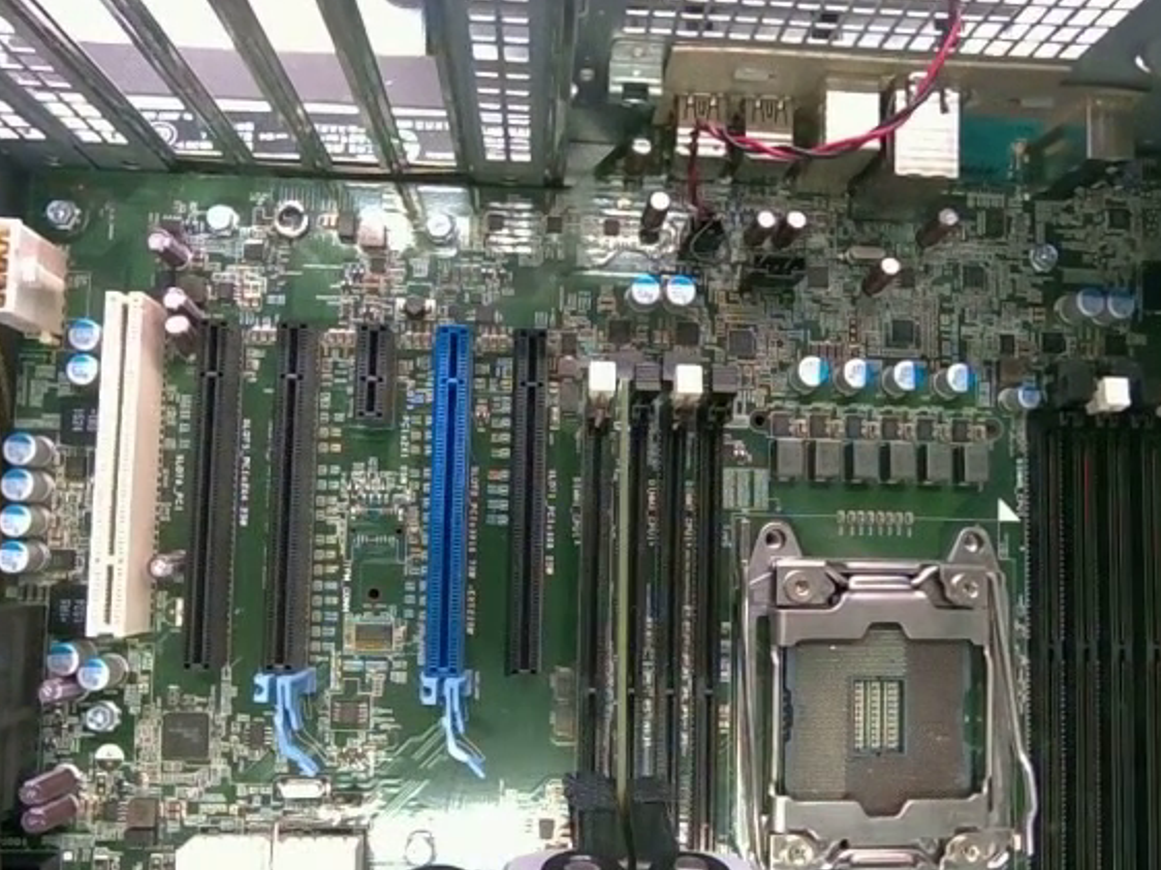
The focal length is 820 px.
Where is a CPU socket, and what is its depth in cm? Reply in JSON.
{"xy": [881, 742], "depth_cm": 21.9}
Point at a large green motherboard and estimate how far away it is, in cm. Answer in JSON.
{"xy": [872, 474], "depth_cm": 21.8}
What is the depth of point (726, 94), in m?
0.210
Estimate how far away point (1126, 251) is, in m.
0.234
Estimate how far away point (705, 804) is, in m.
0.215
